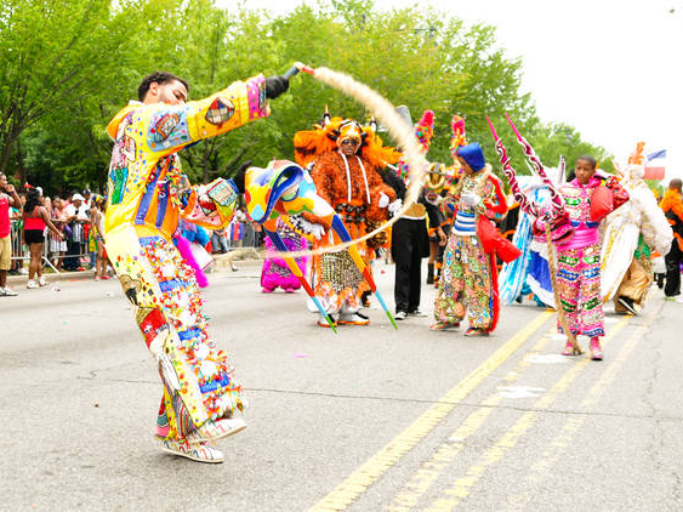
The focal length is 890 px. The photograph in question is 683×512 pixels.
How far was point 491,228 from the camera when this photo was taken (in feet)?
30.2

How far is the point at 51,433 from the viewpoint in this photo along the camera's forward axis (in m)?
5.01

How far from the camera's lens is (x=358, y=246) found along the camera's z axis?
362 inches

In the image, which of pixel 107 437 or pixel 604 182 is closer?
pixel 107 437

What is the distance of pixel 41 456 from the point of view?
178 inches

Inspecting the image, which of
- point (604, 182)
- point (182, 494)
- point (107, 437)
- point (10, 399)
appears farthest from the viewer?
point (604, 182)

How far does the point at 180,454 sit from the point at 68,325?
619 centimetres

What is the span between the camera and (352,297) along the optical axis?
1023 centimetres

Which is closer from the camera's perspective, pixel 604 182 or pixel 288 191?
pixel 288 191

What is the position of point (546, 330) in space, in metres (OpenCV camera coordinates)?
(2.30, 0.84, 10.01)

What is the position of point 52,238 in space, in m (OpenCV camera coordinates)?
(-6.20, -0.38, 19.18)

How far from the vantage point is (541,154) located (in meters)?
76.6

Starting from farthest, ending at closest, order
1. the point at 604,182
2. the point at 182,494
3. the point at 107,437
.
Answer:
the point at 604,182 > the point at 107,437 > the point at 182,494

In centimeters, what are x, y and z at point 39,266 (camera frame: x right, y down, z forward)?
(-546, 19, 1614)

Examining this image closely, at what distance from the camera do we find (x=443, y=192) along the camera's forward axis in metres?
13.2

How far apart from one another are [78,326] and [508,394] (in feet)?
18.6

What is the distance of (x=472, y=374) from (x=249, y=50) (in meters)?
25.7

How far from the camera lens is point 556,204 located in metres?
7.94

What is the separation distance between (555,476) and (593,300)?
3921 mm

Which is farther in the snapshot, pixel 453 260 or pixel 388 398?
pixel 453 260

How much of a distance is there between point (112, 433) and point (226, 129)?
198 centimetres

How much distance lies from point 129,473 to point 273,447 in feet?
2.75

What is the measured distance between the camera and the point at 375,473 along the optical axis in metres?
4.32
